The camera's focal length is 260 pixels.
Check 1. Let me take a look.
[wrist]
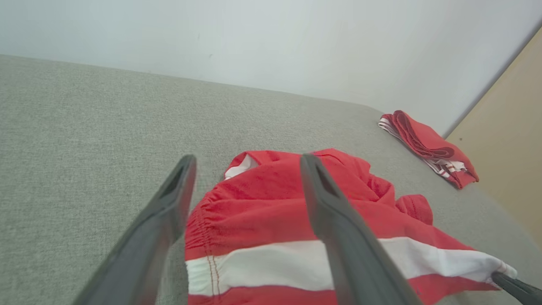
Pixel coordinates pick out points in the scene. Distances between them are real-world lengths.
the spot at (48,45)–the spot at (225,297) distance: 54.1 centimeters.
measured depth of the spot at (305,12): 61.6 centimeters.
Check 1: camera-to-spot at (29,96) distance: 23.2 centimeters.
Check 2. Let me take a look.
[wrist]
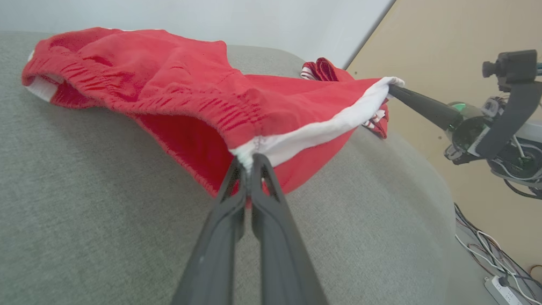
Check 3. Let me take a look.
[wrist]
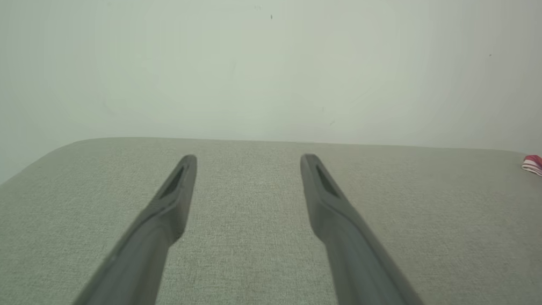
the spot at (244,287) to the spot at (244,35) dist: 55.4 centimeters.
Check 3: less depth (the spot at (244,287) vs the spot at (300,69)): The spot at (244,287).
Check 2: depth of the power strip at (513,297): 90.0 centimeters.
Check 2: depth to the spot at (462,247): 103.6 centimeters.
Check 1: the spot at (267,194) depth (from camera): 20.6 centimeters.
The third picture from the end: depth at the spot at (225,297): 15.4 centimeters.
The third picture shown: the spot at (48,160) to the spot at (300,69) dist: 57.3 centimeters.
